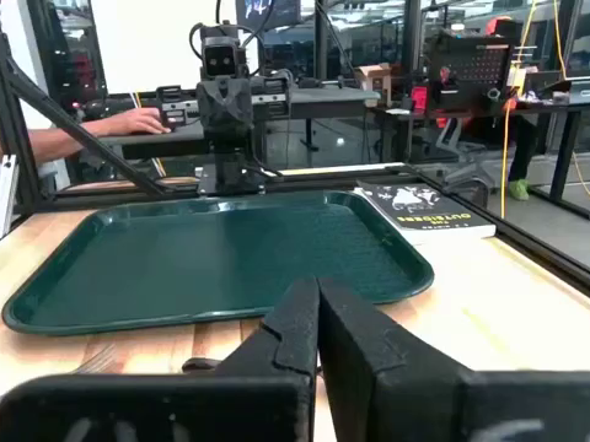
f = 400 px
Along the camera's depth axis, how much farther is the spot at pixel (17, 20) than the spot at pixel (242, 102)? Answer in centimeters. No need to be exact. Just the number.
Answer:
224
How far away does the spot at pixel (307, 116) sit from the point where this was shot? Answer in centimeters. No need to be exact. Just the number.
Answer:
110
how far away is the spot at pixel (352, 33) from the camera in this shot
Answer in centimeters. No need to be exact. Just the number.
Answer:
328
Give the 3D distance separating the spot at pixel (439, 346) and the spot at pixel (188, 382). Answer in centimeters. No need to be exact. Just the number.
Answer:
37
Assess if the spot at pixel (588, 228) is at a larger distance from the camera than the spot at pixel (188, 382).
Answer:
yes
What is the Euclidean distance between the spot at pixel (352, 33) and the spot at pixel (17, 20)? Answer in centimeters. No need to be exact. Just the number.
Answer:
251
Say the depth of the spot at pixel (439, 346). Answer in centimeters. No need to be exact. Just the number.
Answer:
36
